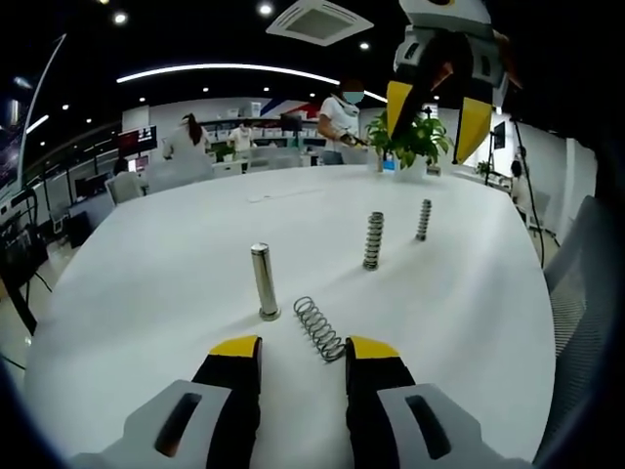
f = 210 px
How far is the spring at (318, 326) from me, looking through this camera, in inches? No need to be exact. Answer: 5
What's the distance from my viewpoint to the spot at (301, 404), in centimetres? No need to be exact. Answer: 9
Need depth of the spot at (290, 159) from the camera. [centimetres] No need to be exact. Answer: 251
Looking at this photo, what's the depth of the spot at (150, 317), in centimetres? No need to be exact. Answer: 13
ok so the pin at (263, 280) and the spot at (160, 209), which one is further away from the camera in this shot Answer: spot at (160, 209)
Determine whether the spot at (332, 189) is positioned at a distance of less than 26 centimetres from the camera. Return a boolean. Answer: false
